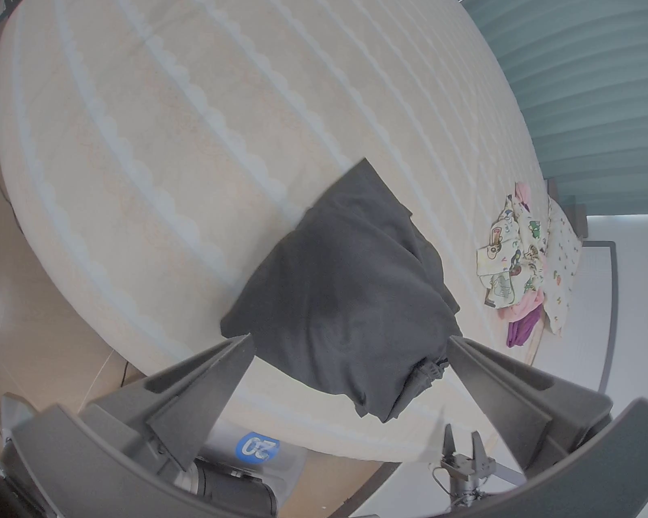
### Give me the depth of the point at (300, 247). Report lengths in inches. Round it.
~7 in

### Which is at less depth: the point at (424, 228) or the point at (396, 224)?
the point at (396, 224)

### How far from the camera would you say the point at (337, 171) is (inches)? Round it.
~8 in

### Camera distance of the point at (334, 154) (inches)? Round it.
~8 in

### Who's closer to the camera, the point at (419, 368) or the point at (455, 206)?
the point at (419, 368)

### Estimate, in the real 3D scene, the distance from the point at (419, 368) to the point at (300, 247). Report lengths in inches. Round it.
~9 in

